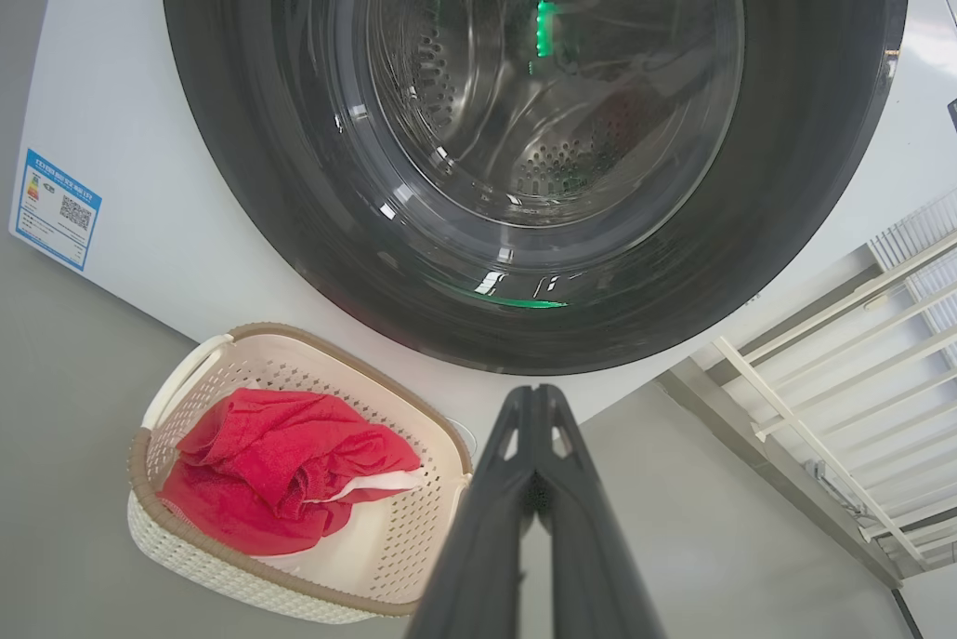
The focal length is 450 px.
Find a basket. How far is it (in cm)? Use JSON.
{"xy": [295, 589], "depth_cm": 35.6}
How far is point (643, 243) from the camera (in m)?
0.42
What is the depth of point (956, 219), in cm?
125.3
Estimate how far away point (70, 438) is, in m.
0.38
